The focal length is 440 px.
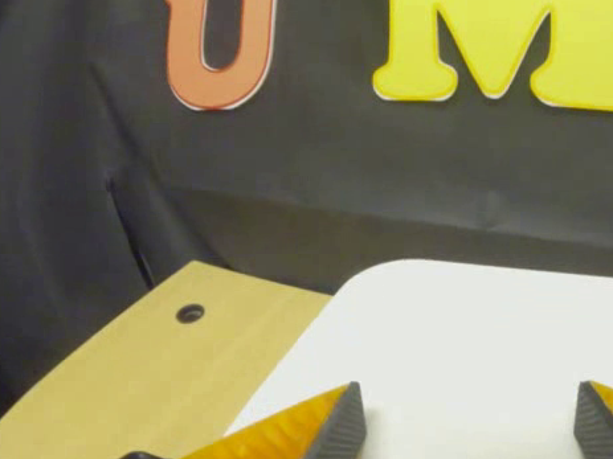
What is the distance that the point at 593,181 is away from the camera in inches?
15.37

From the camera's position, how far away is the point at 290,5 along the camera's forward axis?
0.541 metres

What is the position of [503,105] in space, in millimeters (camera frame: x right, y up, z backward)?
(215, 162, -420)

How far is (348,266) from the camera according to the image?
672 millimetres

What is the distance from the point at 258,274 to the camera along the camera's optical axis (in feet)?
2.753

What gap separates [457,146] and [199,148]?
488 mm

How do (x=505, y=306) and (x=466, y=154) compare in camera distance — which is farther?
(x=466, y=154)

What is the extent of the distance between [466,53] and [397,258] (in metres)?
0.335

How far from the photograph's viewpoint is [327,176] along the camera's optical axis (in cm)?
61.2

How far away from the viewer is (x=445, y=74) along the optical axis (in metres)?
0.445

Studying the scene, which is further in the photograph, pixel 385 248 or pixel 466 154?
pixel 385 248

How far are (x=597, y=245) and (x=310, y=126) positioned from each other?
43.0cm

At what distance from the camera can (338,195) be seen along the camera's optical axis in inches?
24.16

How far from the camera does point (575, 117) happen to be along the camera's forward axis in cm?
37.6

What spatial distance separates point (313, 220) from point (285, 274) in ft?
0.555

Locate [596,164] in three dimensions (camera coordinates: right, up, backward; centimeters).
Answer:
(31.5, 8.3, -38.2)

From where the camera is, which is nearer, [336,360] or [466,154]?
[336,360]

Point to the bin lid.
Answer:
(479, 413)
